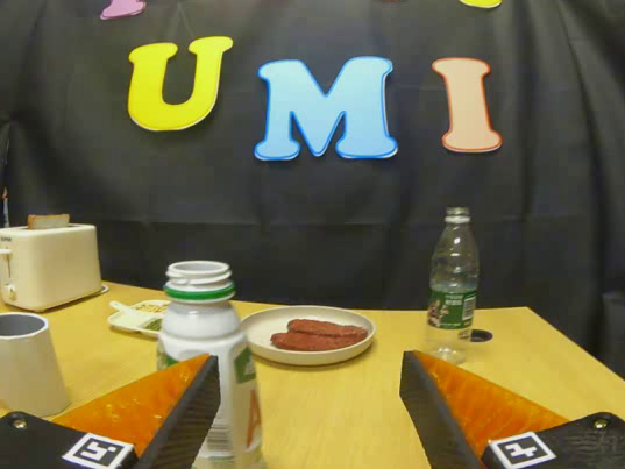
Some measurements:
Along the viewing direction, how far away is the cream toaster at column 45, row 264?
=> 58.0cm
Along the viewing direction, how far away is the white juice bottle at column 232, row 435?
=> 19.5cm
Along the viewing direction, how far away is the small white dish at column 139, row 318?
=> 55.8cm
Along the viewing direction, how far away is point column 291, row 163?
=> 83.0cm
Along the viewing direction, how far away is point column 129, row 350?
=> 45.8cm
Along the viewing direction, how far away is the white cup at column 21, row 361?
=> 24.5cm
